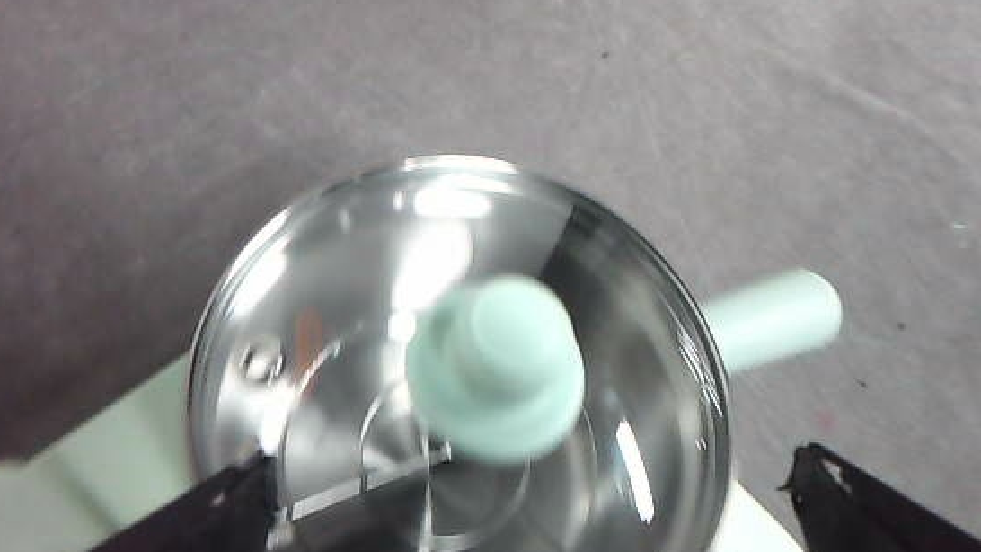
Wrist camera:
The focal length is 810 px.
* **the knob depth from viewpoint:** 0.199 metres
* **depth at the lid:** 0.209 metres
* **Euclidean the knob at column 491, row 367–the lid at column 460, row 421:** 0.020 metres
* **gripper opening for the knob:** 0.046 metres
